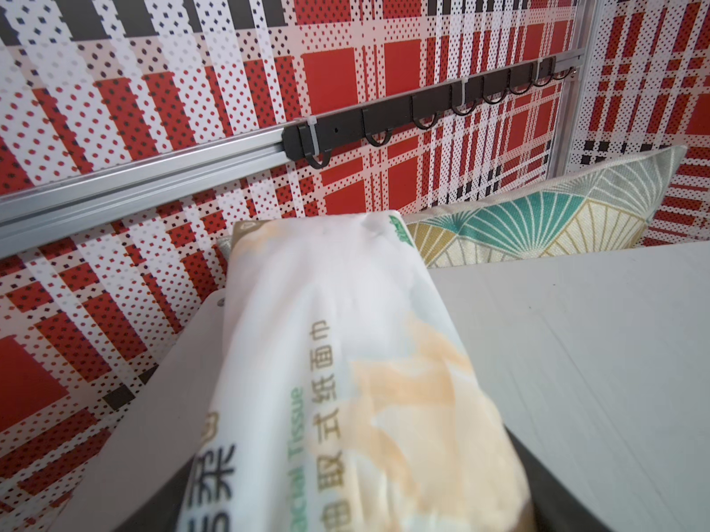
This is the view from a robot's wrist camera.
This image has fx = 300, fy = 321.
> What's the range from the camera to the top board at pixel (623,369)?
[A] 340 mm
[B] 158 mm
[B] 158 mm
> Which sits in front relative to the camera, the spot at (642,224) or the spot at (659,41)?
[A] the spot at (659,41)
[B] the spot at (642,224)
[B] the spot at (642,224)
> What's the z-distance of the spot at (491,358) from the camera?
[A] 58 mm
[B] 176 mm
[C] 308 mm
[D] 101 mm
[B] 176 mm
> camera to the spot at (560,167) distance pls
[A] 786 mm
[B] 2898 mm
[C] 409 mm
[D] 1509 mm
[A] 786 mm
